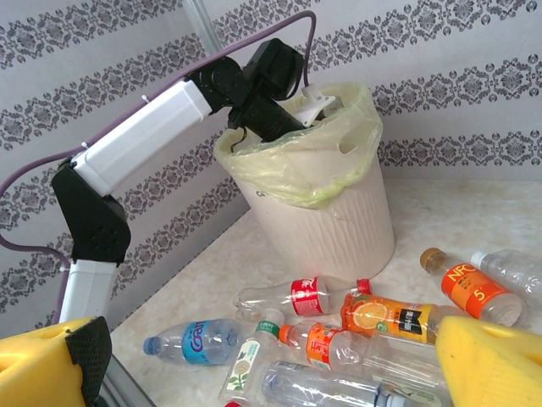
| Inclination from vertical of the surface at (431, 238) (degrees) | 90 deg |
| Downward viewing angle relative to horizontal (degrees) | 26 deg |
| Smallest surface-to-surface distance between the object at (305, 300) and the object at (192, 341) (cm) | 14.2 cm |
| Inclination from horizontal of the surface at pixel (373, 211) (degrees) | 85 deg |
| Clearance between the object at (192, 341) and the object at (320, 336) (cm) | 16.5 cm |
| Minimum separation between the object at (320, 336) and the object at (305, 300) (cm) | 4.9 cm |
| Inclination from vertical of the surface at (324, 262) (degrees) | 5 deg |
